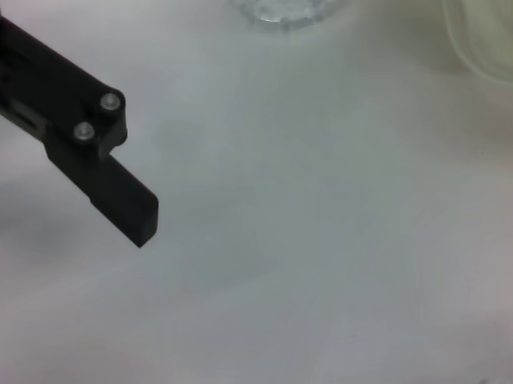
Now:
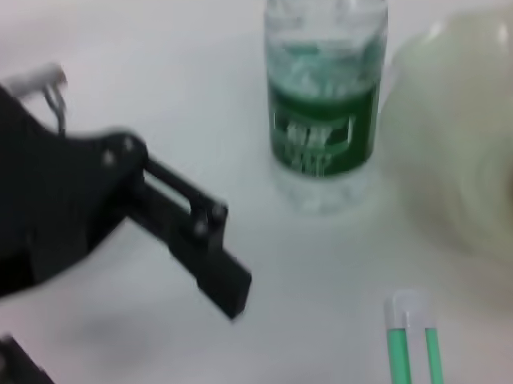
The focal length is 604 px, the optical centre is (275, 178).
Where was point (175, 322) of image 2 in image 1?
hidden
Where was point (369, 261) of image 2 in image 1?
[342, 94]
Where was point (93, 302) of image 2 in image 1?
out of view
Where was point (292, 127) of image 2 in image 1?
out of view
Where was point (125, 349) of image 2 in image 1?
[38, 211]
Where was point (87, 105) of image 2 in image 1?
out of view
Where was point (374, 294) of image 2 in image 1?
[347, 137]
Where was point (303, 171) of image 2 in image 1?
out of view
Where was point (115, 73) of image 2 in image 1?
out of view
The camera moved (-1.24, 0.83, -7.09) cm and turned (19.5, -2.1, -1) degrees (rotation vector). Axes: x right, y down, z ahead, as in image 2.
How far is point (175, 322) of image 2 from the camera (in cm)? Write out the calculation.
Match in image 1: hidden, so can't triangulate
Depth ≈ 30.5 cm
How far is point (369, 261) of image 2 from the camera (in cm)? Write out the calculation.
Match in image 1: (342, 94)
Lens distortion: small
Without the rotation = (342, 94) rotated by (-19.5, 2.1, 1) degrees = (365, 303)
Shift in y = 303 - 261 = 42 px
Pixels from centre = 303 - 178 = 125 px
Depth = (focal length × move down - pixels from centre × move ahead) / shift = (604 × 0.83 - 125 × (-7.09)) / 42 = (501.32 - (-886.25)) / 42 = 1387.57 / 42 = 33.0 cm
